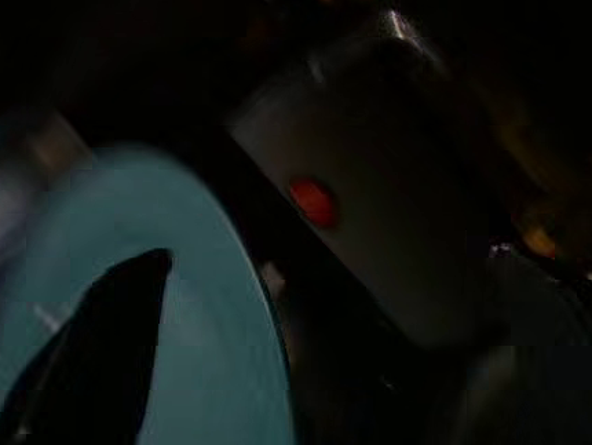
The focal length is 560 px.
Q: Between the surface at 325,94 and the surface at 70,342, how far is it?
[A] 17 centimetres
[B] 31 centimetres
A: [B] 31 centimetres
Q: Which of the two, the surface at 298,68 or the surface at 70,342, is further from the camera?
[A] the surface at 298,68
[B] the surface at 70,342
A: [A] the surface at 298,68
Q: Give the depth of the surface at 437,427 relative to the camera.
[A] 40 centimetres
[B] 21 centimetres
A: [A] 40 centimetres
